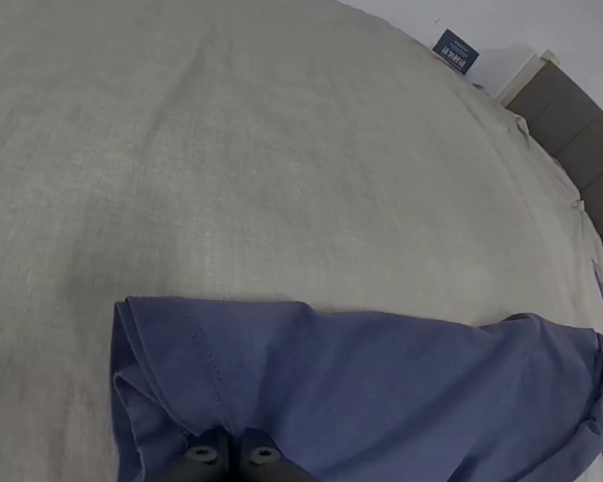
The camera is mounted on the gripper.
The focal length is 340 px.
Q: Checking: how far is the surface at [334, 399] from my camera right now, in meters? Answer in a sentence.
A: The surface at [334, 399] has a depth from the camera of 0.133 meters.
Q: Distance of the surface at [210, 143] from the lens, in meters? Answer in a sentence.
A: Relative to the camera, the surface at [210, 143] sits at a depth of 0.185 meters.
Q: Which one is closer up, the surface at [304, 134] or the surface at [314, 362]? Answer in a sentence.
A: Weighing the surface at [304, 134] against the surface at [314, 362] for camera distance, the nearer is the surface at [314, 362].
Q: The surface at [448, 377] — depth, in meters? Use a full sentence.
A: The distance from the camera to the surface at [448, 377] comes out to 0.171 meters.
Q: between the surface at [27, 292] and the surface at [364, 376] which is further from camera
Answer in a sentence.
A: Measured from the camera, the farther of the surface at [27, 292] and the surface at [364, 376] is the surface at [364, 376].
Q: In the actual world, the surface at [27, 292] is how far from the surface at [364, 376], in meters? Reply in plain English.
A: Straight-line distance, the surface at [27, 292] to the surface at [364, 376]: 0.148 meters.
